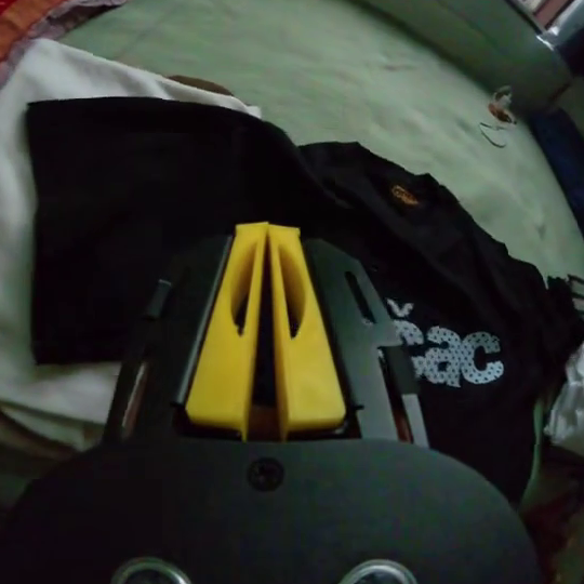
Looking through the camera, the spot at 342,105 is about 585 mm away.
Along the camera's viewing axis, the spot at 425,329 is 466 mm out.
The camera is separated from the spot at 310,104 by 537 mm.
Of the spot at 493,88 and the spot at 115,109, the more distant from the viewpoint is the spot at 493,88.
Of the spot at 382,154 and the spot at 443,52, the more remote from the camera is the spot at 443,52.
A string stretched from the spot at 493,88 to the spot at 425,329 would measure 2060 mm.
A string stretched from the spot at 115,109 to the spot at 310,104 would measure 423 mm.
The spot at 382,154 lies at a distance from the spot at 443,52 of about 1534 mm.
